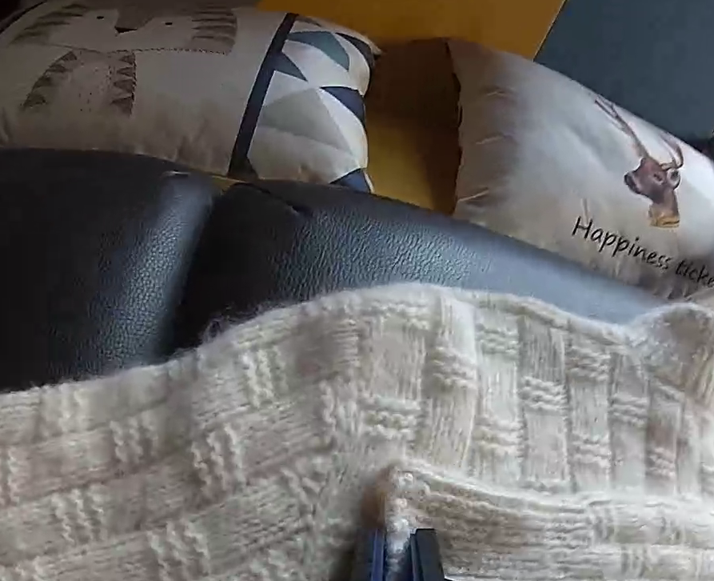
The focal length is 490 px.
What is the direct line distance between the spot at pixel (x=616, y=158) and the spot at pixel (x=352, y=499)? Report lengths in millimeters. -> 584 millimeters
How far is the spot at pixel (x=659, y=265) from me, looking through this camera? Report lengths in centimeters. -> 56.1 centimeters
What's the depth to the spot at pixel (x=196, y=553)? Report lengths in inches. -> 4.0 inches
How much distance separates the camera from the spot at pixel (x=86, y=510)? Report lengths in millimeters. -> 101 millimeters
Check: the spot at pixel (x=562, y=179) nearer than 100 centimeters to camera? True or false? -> true
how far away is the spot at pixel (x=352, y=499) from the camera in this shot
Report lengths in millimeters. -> 118 millimeters
